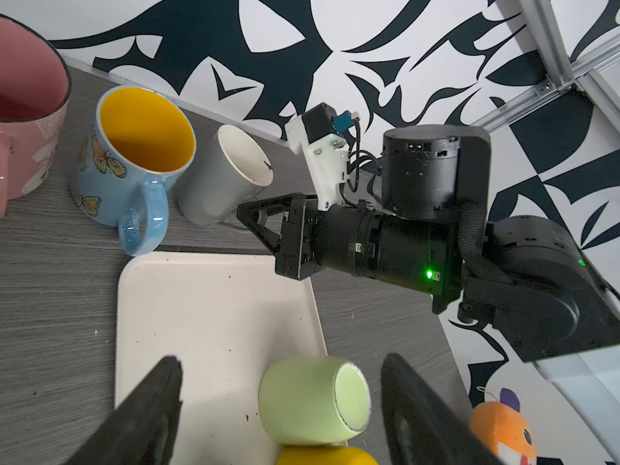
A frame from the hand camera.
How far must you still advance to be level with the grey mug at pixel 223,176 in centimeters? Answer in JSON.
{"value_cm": 23.0}

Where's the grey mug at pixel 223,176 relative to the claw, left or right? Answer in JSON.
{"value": "left"}

